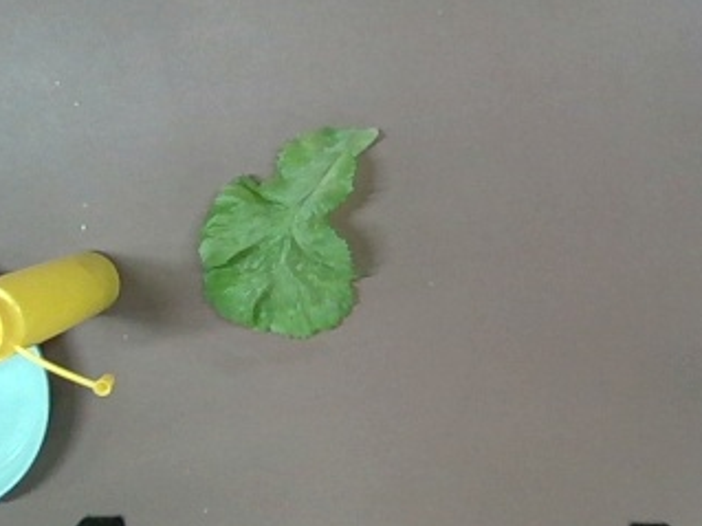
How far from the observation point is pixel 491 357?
61.4 cm

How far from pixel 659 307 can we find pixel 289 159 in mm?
283

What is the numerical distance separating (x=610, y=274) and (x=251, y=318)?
0.849 feet

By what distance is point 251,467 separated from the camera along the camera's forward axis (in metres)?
0.660

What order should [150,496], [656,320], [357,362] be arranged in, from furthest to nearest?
[150,496]
[357,362]
[656,320]

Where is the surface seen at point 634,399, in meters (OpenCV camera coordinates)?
(0.206, 0.099, 0.603)

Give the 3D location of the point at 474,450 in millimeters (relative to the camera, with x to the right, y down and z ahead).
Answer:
(92, 138, 629)

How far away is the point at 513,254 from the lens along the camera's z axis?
1.966ft

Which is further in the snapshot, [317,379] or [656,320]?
[317,379]

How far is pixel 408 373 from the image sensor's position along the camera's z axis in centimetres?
62.6

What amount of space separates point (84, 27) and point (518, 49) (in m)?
0.308

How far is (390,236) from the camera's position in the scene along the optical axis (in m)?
0.612

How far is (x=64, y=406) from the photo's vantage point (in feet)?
2.213

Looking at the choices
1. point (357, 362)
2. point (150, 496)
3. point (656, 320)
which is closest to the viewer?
point (656, 320)

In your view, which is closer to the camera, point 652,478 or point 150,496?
point 652,478

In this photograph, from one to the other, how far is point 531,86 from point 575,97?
0.031m

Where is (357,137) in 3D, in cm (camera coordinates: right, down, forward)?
(0.6, -8.8, 60.1)

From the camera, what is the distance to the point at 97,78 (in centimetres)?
62.7

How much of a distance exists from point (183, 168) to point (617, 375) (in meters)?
0.347

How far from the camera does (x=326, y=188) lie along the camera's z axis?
1.961 ft

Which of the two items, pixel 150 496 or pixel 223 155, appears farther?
pixel 150 496

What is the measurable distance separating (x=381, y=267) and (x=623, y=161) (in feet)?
0.613

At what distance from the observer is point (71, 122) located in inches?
25.02
